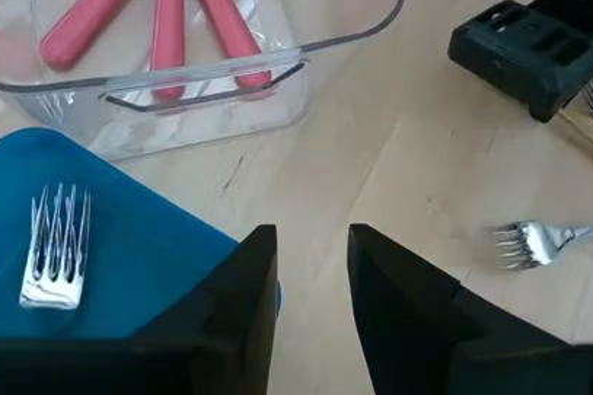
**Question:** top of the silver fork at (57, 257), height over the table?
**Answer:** 0.022 m.

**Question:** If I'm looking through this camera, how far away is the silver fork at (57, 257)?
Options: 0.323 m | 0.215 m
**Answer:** 0.215 m

